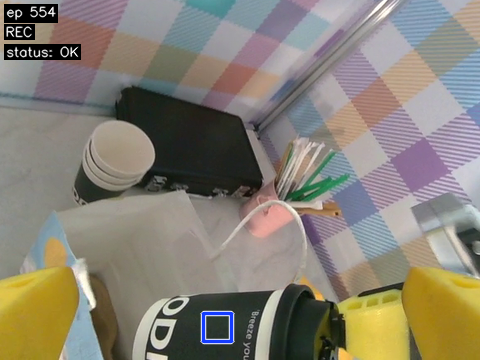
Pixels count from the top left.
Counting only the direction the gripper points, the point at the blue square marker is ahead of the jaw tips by 6.1 centimetres.
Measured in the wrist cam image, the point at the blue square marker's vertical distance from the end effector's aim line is 9.8 centimetres down.
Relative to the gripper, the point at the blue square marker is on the left.
